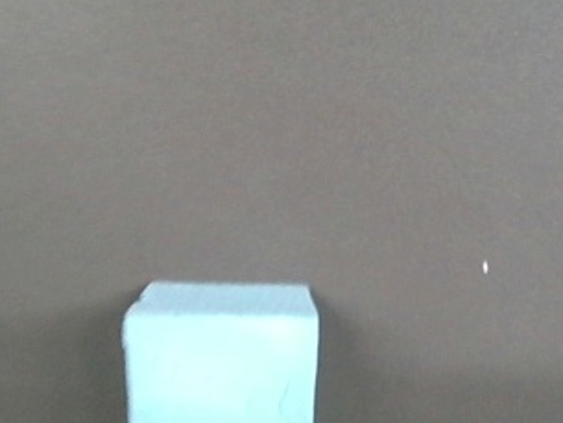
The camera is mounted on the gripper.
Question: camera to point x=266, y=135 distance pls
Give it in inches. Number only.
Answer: 10.4

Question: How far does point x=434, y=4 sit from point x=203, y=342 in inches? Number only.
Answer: 5.9

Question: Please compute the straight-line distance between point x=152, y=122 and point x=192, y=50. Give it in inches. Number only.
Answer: 1.2

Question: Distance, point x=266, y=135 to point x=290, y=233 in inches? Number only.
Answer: 1.5

